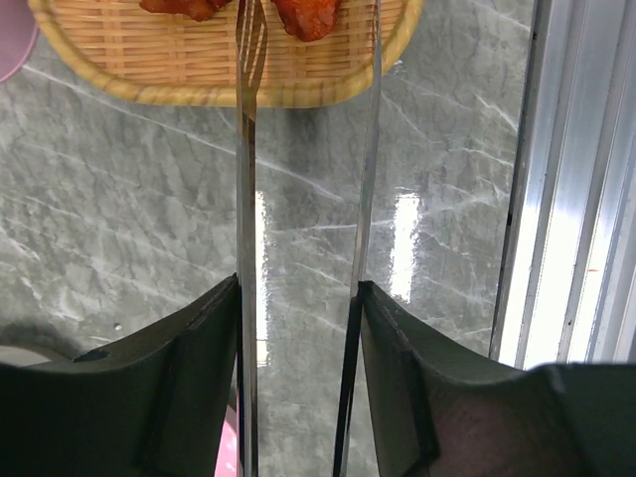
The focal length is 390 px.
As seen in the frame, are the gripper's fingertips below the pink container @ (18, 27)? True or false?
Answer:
True.
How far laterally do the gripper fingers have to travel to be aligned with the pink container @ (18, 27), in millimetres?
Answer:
Probably 156 mm to the left.
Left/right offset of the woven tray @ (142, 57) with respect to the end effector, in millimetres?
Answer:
About 88 mm to the left, I think.
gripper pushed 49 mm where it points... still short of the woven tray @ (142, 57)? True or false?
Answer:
True
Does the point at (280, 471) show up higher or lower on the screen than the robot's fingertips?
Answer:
The point at (280, 471) is lower in the photo.
